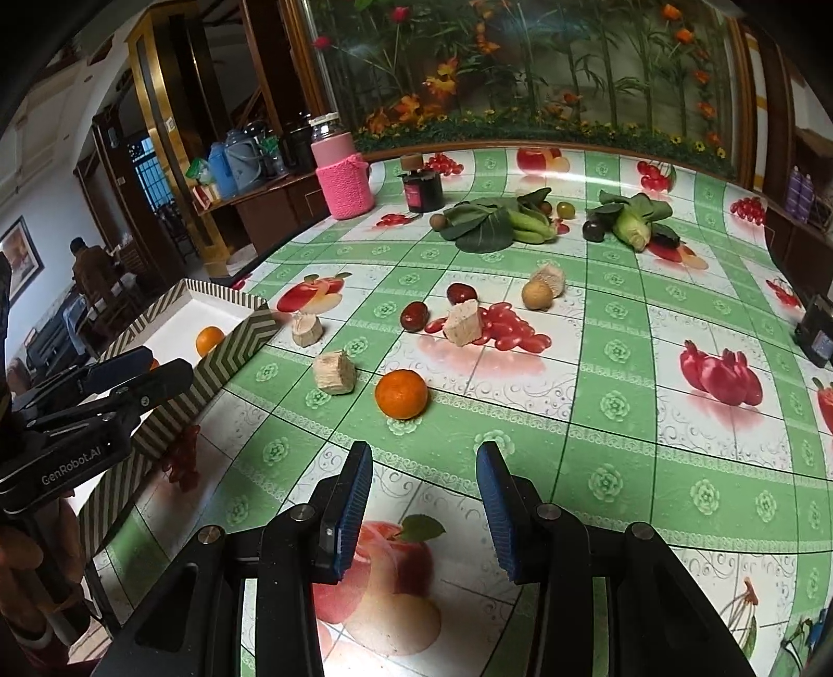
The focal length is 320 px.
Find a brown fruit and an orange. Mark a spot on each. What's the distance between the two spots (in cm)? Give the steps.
Brown fruit: pixel (415, 316), depth ≈ 24.5 cm
Orange: pixel (400, 393), depth ≈ 18.3 cm
Offset in the image plane ≈ 5.6 cm
Depth offset = 24.5 - 18.3 = 6.2 cm
Straight-line distance = sqrt(offset in the image plane^2 + depth offset^2) = sqrt(5.6^2 + 6.2^2) = 8.4 cm
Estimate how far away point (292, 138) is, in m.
1.099
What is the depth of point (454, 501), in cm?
15.5
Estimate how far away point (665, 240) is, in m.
0.280
